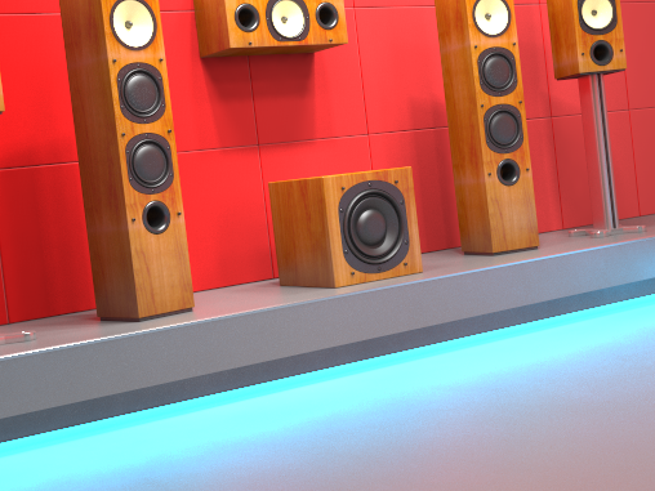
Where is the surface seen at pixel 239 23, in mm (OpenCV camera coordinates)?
(-303, -762, 3907)

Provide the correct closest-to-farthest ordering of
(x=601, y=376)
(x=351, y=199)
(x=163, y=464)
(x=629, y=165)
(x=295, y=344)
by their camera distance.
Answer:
(x=163, y=464), (x=601, y=376), (x=295, y=344), (x=351, y=199), (x=629, y=165)

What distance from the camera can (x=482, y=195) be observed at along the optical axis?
4176mm

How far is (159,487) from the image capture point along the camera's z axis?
2.44m

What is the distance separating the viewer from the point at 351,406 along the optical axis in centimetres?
304

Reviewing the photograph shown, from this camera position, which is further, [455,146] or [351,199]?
[455,146]

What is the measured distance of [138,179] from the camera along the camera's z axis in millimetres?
3357

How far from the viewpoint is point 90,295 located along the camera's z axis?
3856mm

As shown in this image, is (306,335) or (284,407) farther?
(306,335)

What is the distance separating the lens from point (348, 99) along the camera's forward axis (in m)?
4.44

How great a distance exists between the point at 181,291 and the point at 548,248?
150 cm

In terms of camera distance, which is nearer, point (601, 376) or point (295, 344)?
point (601, 376)

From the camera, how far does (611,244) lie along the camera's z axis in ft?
13.5

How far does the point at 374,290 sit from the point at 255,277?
0.79 meters

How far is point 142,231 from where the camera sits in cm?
336

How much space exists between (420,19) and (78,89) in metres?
1.72

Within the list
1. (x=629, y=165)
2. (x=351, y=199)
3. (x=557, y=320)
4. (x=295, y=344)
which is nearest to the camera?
(x=295, y=344)

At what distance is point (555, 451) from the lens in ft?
7.76

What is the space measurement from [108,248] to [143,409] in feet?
1.61

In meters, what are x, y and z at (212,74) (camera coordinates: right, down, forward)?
(-0.42, -0.62, 4.11)

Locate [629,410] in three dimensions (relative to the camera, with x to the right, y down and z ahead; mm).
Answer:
(697, 380, 2645)

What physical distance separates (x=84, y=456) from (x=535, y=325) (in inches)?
72.5

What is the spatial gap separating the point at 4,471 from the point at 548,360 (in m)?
1.57
